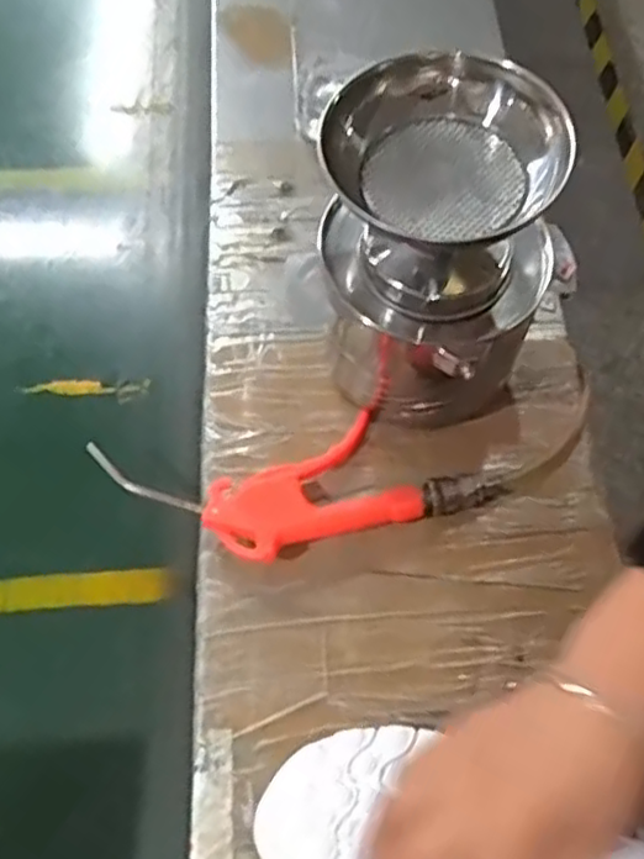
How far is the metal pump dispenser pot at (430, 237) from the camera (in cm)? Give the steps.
Opposite edges: (444, 50), (444, 426)
True span ≈ 22.4 cm
Span in pixels = 426 - 50 = 376 px
Focal length ≈ 780 px
Depth = focal length * true span / span in pixels = 780 * 22.4 / 376 = 46.5 cm
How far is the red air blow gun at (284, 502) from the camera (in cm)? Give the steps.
Opposite edges: (88, 443), (506, 488)
True span ≈ 27.0 cm
Span in pixels = sqrt((506 - 88)^2 + (488 - 443)^2) = 420 px
Depth = focal length * true span / span in pixels = 780 * 27.0 / 420 = 50.1 cm
